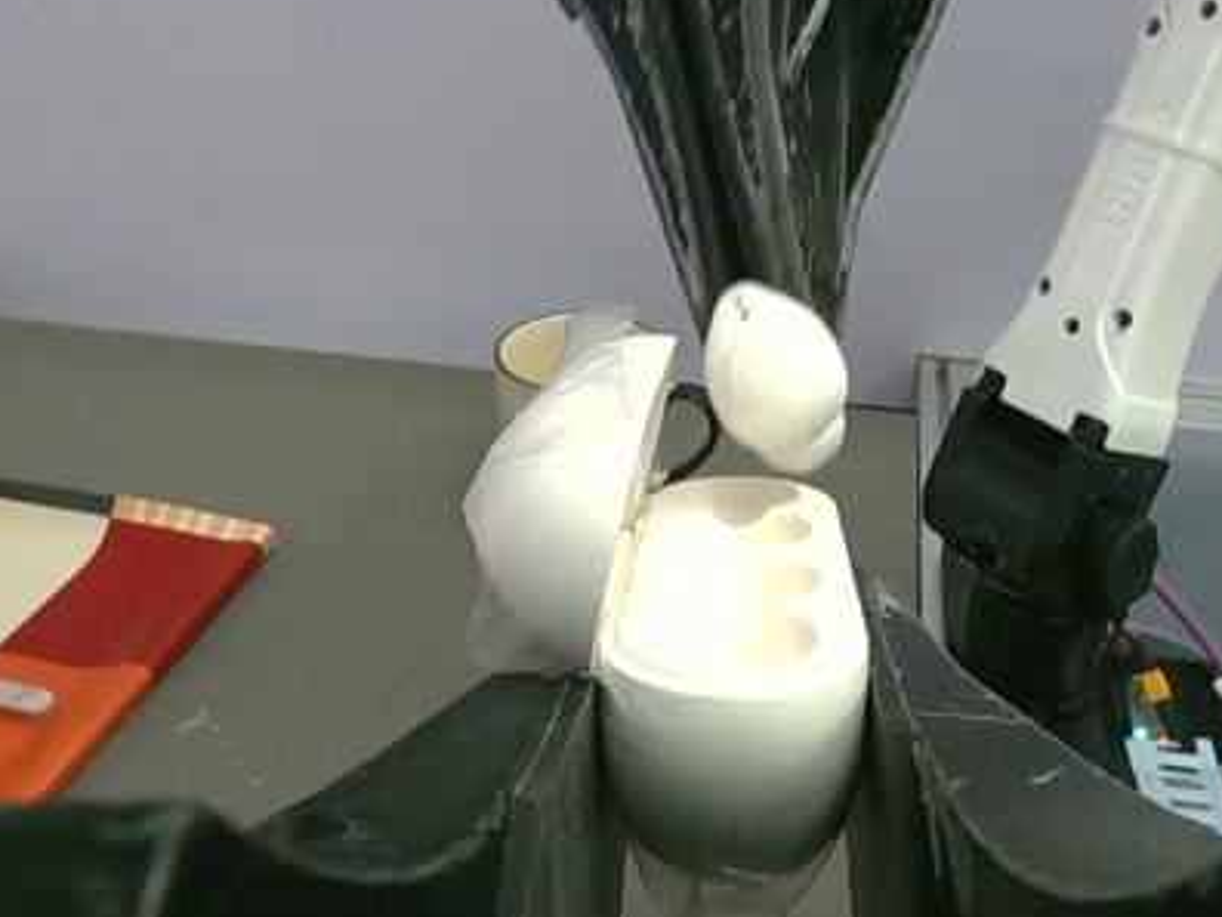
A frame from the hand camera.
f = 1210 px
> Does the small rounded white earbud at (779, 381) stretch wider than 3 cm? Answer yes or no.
no
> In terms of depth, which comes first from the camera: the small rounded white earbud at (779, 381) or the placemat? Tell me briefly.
The small rounded white earbud.
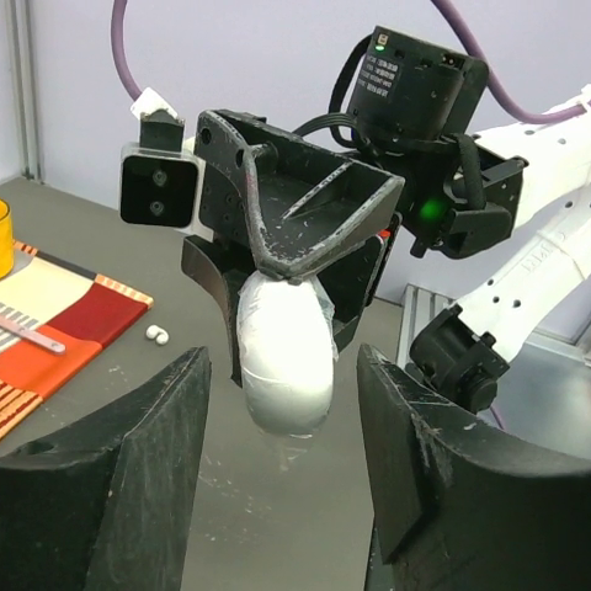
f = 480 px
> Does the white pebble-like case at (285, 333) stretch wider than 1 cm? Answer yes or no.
yes
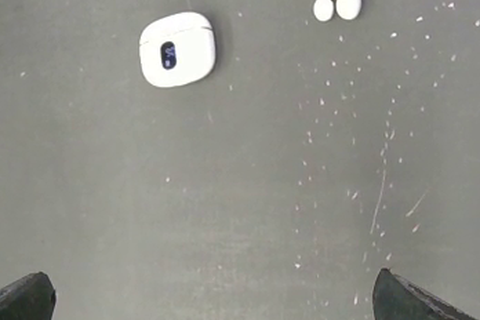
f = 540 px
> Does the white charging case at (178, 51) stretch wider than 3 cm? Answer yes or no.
yes
